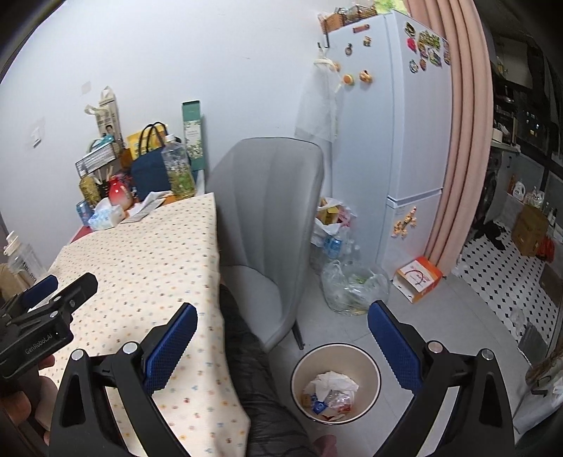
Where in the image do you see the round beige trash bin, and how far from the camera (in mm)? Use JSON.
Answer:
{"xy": [300, 369], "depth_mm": 525}

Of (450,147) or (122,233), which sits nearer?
(122,233)

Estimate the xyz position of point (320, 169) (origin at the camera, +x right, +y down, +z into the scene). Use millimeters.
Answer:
(93, -168, 484)

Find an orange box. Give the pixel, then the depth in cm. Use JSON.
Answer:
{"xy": [419, 278], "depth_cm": 106.4}

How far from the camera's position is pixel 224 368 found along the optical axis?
0.269 m

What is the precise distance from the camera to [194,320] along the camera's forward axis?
0.103 meters

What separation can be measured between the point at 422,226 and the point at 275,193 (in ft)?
2.988

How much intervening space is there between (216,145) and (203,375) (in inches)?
41.64

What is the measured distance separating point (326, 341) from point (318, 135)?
1076 millimetres

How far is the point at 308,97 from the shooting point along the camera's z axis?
3.196 ft

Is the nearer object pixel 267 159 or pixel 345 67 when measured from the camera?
pixel 267 159

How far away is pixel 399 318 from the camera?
99.6cm

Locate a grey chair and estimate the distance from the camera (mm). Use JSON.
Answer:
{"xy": [267, 218], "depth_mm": 665}

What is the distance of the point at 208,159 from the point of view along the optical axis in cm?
103.6

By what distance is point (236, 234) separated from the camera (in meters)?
0.779

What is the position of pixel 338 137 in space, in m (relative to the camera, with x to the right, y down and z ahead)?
(0.315, -0.565, 1.062)

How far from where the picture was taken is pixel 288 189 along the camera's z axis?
559 mm

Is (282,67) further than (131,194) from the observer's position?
Yes

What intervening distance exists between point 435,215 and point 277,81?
3.850 feet

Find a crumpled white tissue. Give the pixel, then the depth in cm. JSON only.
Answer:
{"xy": [334, 380], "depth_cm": 61.1}

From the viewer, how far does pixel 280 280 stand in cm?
66.0
